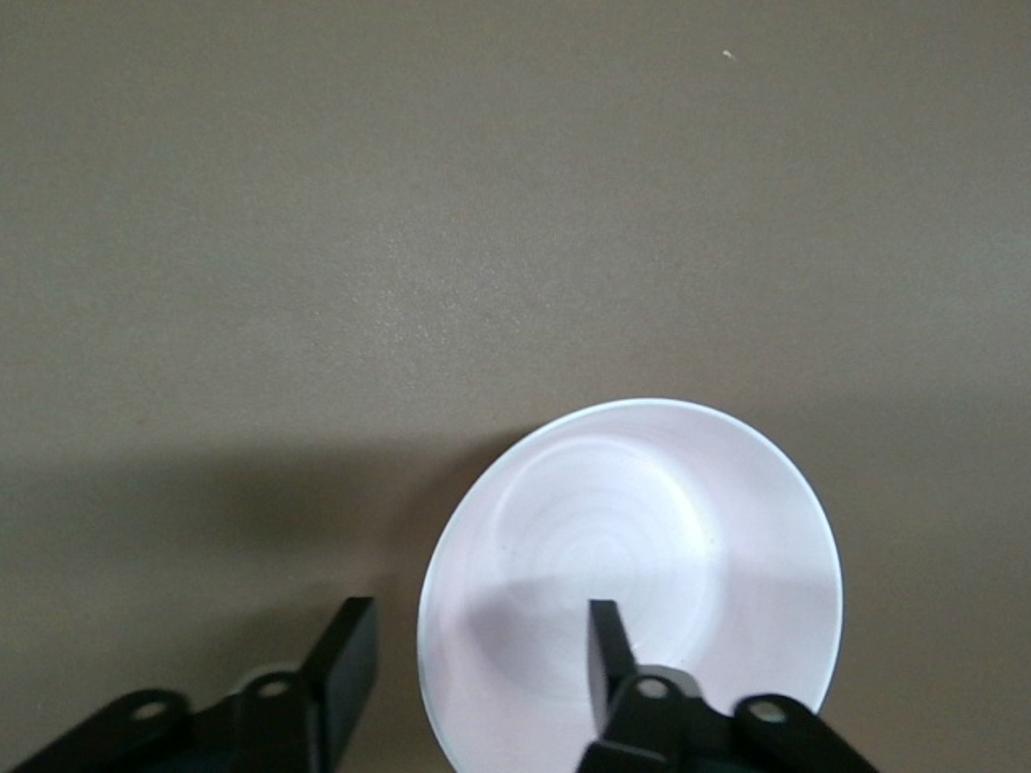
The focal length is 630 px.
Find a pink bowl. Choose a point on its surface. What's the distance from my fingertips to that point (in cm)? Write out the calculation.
Where the fingertips would meet: at (481, 629), depth ≈ 16.4 cm
Pink bowl: at (645, 530), depth ≈ 20.2 cm
Ahead = object depth - fingertip depth = 20.2 - 16.4 = 3.8 cm
Right of the fingertips ≈ 5.1 cm
Down from the fingertips ≈ -1.8 cm
Total distance = √(ahead² + right² + down²) = √(3.8² + 5.1² + (-1.8)²) = 6.6 cm
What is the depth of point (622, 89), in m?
0.201
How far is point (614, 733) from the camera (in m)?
0.097
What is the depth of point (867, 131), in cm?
22.1
